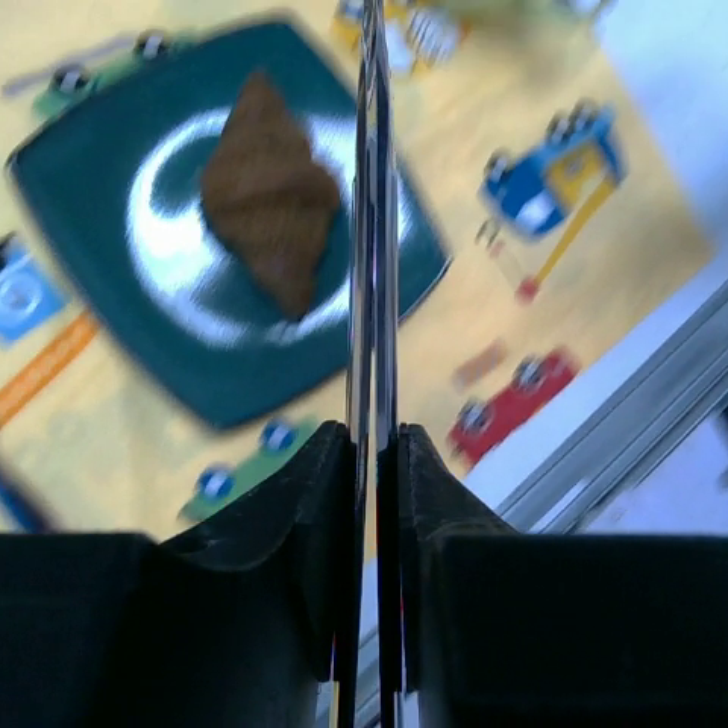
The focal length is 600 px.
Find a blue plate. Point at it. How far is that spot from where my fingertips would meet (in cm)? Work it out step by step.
Where the fingertips would meet: pixel (373, 436), depth ~ 14.9 cm
Blue plate: pixel (108, 175), depth ~ 29.3 cm
Ahead = object depth - fingertip depth = 29.3 - 14.9 = 14.4 cm
Right of the fingertips ~ -13.7 cm
Down from the fingertips ~ -11.3 cm
Straight-line distance = sqrt(ahead**2 + right**2 + down**2) = sqrt(14.4**2 + (-13.7)**2 + (-11.3)**2) = 22.9 cm
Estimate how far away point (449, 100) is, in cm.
37.3
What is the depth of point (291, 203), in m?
0.288
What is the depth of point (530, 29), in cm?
39.3
